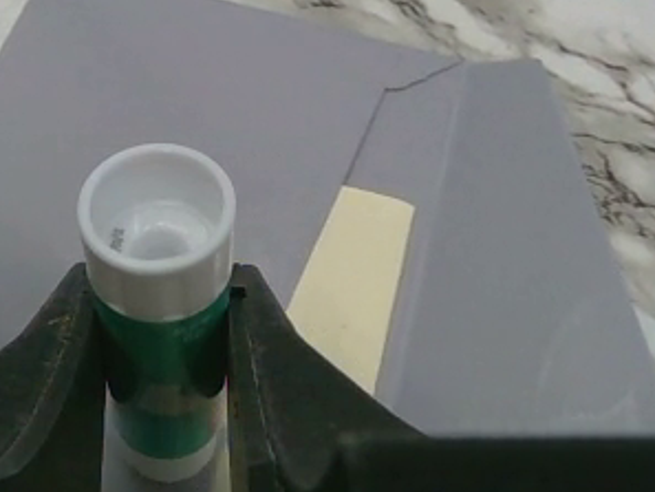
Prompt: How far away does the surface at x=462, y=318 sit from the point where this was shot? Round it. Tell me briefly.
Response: The surface at x=462, y=318 lies at roughly 19 cm from the camera.

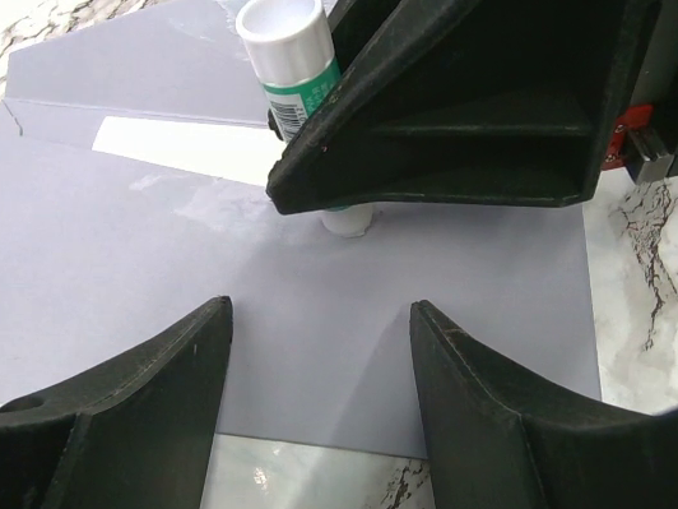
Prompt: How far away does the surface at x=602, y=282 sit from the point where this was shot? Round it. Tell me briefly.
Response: The surface at x=602, y=282 lies at roughly 16 cm from the camera.

